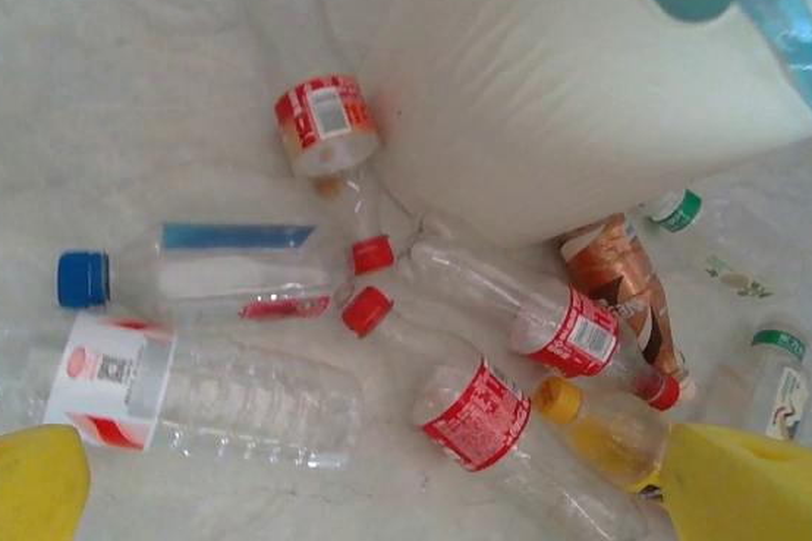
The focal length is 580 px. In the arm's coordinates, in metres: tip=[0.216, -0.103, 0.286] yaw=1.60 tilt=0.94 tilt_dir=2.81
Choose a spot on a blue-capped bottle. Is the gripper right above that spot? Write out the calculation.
Blue-capped bottle: pixel (204, 271)
Spot straight below the gripper: (163, 474)
Gap right in the picture ≈ 0.005 m
Gap up in the picture ≈ 0.105 m
Picture right, in the arm's axes = (cos(yaw), sin(yaw)) = (cos(1.60), sin(1.60)) = (-0.029, 1.000)
Picture up, in the arm's axes = (-sin(yaw), cos(yaw)) = (-1.000, -0.029)
Move = gap right × picture right + gap up × picture up = 0.005 × (-0.029, 1.000) + 0.105 × (-1.000, -0.029) = (-0.105, 0.002) m
Target = tip + move = (0.216, -0.103) + (-0.105, 0.002) = (0.111, -0.101) m
Distance to move = √((-0.105)² + 0.002²) = 0.105 m
Lined up (within 0.02 m)? 0.105 ≥ 0.02, so no
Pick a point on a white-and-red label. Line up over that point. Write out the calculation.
White-and-red label: pixel (160, 390)
Spot straight below the gripper: (163, 474)
Gap right in the picture ≈ -0.013 m
Gap up in the picture ≈ 0.036 m
Picture right, in the arm's axes = (cos(yaw), sin(yaw)) = (cos(1.60), sin(1.60)) = (-0.029, 1.000)
Picture up, in the arm's axes = (-sin(yaw), cos(yaw)) = (-1.000, -0.029)
Move = gap right × picture right + gap up × picture up = -0.013 × (-0.029, 1.000) + 0.036 × (-1.000, -0.029) = (-0.036, -0.014) m
Target = tip + move = (0.216, -0.103) + (-0.036, -0.014) = (0.180, -0.117) m
Distance to move = √((-0.036)² + (-0.014)²) = 0.039 m
Already lined up (within 0.02 m)? 0.039 ≥ 0.02, so no
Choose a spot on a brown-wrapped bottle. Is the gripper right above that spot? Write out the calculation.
Brown-wrapped bottle: pixel (620, 282)
Spot straight below the gripper: (163, 474)
Gap right in the picture ≈ 0.310 m
Gap up in the picture ≈ 0.133 m
Picture right, in the arm's axes = (cos(yaw), sin(yaw)) = (cos(1.60), sin(1.60)) = (-0.029, 1.000)
Picture up, in the arm's axes = (-sin(yaw), cos(yaw)) = (-1.000, -0.029)
Move = gap right × picture right + gap up × picture up = 0.310 × (-0.029, 1.000) + 0.133 × (-1.000, -0.029) = (-0.142, 0.306) m
Target = tip + move = (0.216, -0.103) + (-0.142, 0.306) = (0.074, 0.203) m
Distance to move = √((-0.142)² + 0.306²) = 0.337 m
Lined up (within 0.02 m)? 0.337 ≥ 0.02, so no
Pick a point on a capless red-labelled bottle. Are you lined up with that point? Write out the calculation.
Capless red-labelled bottle: pixel (321, 104)
Spot straight below the gripper: (163, 474)
Gap right in the picture ≈ 0.062 m
Gap up in the picture ≈ 0.218 m
Picture right, in the arm's axes = (cos(yaw), sin(yaw)) = (cos(1.60), sin(1.60)) = (-0.029, 1.000)
Picture up, in the arm's axes = (-sin(yaw), cos(yaw)) = (-1.000, -0.029)
Move = gap right × picture right + gap up × picture up = 0.062 × (-0.029, 1.000) + 0.218 × (-1.000, -0.029) = (-0.220, 0.056) m
Target = tip + move = (0.216, -0.103) + (-0.220, 0.056) = (-0.004, -0.047) m
Distance to move = √((-0.220)² + 0.056²) = 0.227 m
Lined up (within 0.02 m)? 0.227 ≥ 0.02, so no
